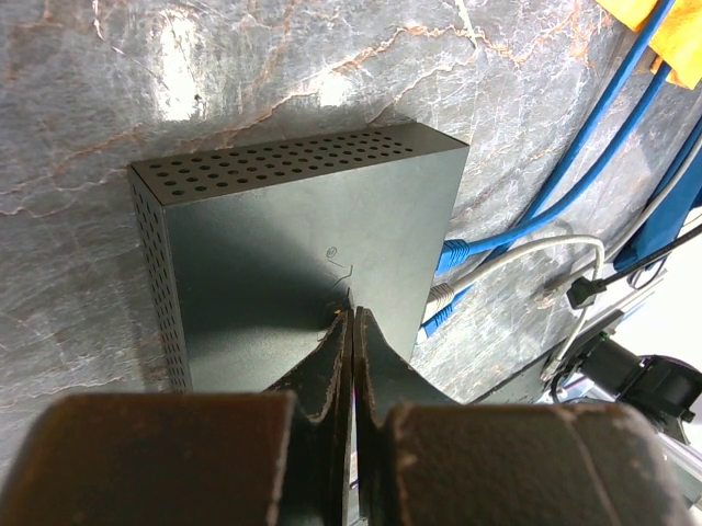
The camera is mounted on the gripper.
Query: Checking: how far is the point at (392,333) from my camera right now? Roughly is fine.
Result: The point at (392,333) lies at roughly 0.18 m from the camera.
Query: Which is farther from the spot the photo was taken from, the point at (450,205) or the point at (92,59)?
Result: Of the point at (450,205) and the point at (92,59), the camera is farther from the point at (450,205).
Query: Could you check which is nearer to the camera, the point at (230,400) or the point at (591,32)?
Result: Of the point at (230,400) and the point at (591,32), the one in front from the camera's view is the point at (230,400).
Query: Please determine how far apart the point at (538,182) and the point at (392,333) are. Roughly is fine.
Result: As the crow flies, the point at (538,182) to the point at (392,333) is 0.13 m.
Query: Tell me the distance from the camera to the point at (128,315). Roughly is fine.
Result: The estimated depth of the point at (128,315) from the camera is 0.12 m.
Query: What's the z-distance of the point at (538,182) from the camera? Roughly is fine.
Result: The camera is separated from the point at (538,182) by 0.24 m.
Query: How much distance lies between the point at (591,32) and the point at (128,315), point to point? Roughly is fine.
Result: The real-world distance between the point at (591,32) and the point at (128,315) is approximately 0.23 m.
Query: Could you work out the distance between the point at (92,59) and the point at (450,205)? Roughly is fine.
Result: The distance from the point at (92,59) to the point at (450,205) is 0.11 m.
